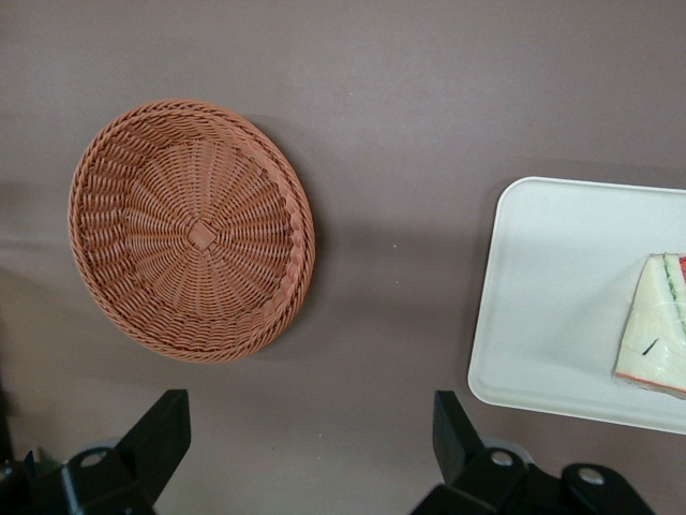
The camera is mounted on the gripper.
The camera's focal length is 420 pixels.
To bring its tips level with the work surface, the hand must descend thirty-three centimetres.
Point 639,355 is three centimetres above the work surface.
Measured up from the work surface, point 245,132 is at five centimetres.
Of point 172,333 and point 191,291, point 191,291 is lower.
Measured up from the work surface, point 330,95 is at zero centimetres.
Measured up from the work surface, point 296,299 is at six centimetres.
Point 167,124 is four centimetres above the work surface.
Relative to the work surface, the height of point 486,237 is zero centimetres.
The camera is forty-seven centimetres above the work surface.
